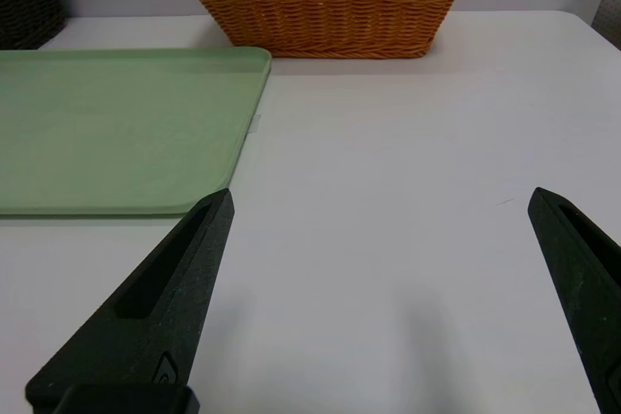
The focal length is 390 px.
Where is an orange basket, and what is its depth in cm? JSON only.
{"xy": [312, 28], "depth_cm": 41.2}
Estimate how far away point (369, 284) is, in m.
0.220
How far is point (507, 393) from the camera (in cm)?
17.5
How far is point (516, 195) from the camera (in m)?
0.271
